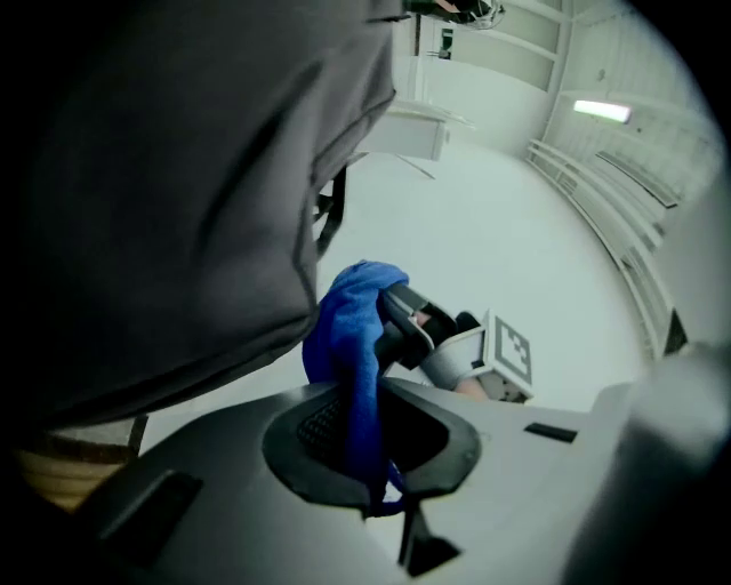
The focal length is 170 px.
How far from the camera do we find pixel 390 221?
0.796m

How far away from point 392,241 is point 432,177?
87.5cm

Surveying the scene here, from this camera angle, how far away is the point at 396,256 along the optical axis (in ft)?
2.168

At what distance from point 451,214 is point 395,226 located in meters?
0.367

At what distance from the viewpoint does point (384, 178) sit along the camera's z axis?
3.546 ft

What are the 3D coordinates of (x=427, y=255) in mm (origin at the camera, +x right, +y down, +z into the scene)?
(252, -149, 666)

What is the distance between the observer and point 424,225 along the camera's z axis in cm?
78.0

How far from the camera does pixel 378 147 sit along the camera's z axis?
18.74 inches

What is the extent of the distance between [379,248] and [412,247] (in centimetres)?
14.0

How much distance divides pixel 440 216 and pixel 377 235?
389 mm

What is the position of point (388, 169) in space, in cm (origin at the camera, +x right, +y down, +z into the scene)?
(18.6, -96.8, 118.6)

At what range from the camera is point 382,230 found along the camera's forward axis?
2.474 feet

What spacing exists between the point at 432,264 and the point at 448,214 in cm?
43.3

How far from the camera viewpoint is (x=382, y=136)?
17.37 inches

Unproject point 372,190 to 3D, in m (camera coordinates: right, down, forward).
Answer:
(0.047, -0.635, 0.979)

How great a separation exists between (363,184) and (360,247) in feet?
2.051

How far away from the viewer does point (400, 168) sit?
1.210 meters

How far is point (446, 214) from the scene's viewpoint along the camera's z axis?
84.5cm

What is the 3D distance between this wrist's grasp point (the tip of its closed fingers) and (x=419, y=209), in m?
0.947
